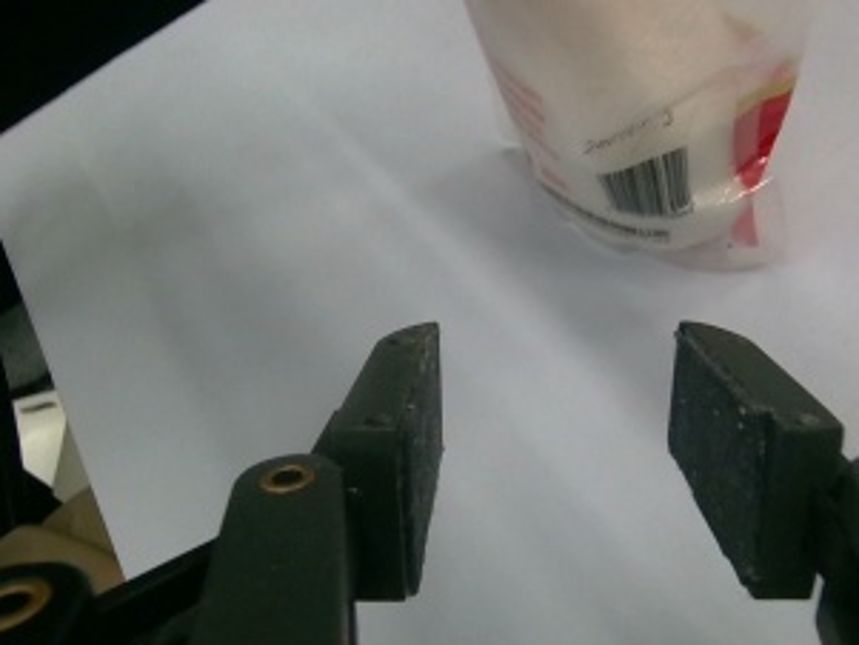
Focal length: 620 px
How far is the barcode label from me, looking through this camera?
6.7 inches

How wide is the barcode label, so I know how far to open the claw?
0.8 inches

